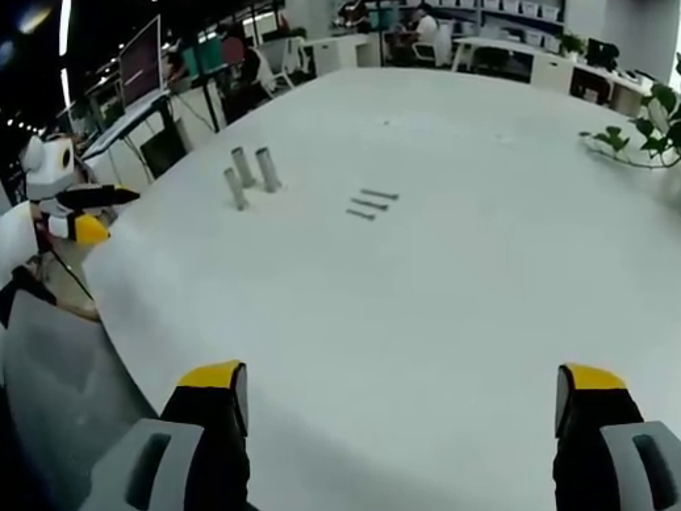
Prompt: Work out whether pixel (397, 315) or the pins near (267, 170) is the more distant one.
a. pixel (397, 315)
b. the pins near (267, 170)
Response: b.

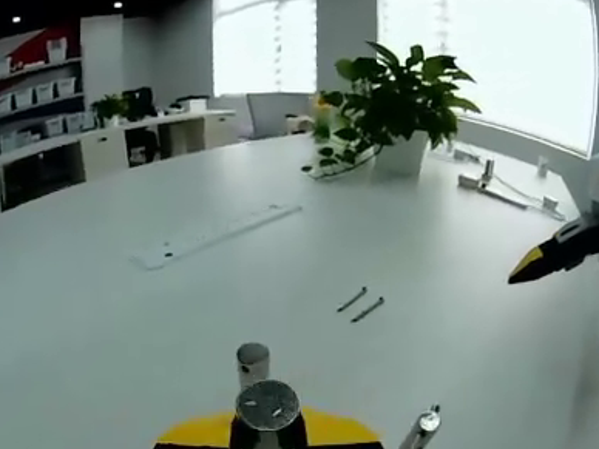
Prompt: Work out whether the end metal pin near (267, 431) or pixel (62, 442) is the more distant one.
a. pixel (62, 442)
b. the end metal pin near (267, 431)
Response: a.

